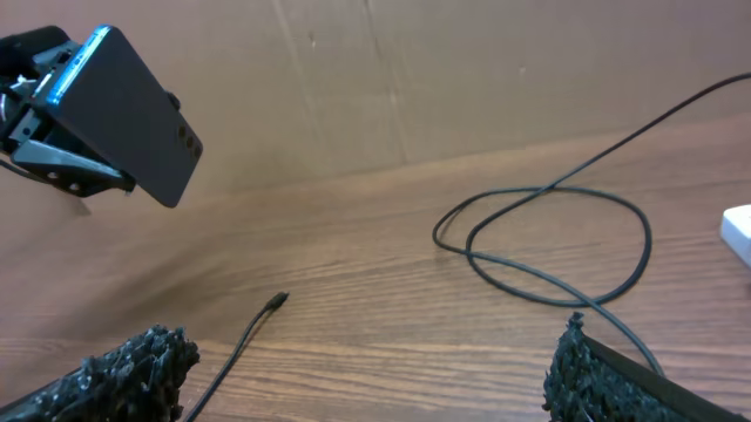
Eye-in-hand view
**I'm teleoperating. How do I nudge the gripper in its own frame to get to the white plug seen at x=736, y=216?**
0.285 meters right, then 0.057 meters down, then 0.198 meters forward

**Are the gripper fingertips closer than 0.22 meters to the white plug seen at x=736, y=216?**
no

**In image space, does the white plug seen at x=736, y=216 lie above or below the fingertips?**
above

